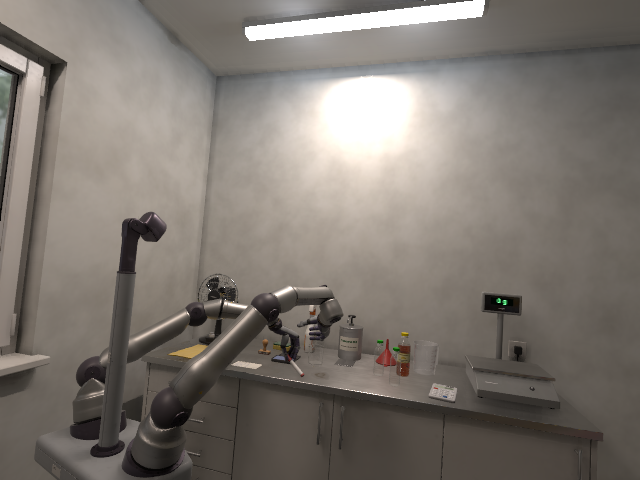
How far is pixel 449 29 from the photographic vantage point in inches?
70.76

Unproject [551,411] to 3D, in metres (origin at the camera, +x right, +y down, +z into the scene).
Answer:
(0.895, 0.663, 1.359)

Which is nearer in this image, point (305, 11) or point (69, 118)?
point (69, 118)

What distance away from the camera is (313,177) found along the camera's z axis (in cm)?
220.2

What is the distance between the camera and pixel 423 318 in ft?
6.456

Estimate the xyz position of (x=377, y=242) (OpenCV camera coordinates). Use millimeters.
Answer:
(338, 15, 2067)

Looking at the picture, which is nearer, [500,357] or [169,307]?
[500,357]

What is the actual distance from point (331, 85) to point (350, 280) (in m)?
1.227

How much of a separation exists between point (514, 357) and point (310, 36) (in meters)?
2.034

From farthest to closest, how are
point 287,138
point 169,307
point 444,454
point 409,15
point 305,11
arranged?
point 287,138
point 169,307
point 305,11
point 409,15
point 444,454

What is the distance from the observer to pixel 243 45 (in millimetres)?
2063

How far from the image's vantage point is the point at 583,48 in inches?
73.43

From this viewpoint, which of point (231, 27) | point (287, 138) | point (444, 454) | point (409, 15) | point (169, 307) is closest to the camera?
point (444, 454)

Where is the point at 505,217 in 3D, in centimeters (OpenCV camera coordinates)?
(100.1, -12.1, 189.9)

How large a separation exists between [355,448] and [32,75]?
195.2cm

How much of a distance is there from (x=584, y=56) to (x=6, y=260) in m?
2.824

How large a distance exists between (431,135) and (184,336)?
1959 mm

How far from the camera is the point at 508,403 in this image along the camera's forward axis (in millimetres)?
1411

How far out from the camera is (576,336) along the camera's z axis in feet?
5.813

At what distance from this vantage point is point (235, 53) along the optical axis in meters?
2.151

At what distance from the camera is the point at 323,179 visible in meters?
2.184

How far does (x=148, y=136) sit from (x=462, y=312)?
193.4cm

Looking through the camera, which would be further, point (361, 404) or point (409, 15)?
point (409, 15)
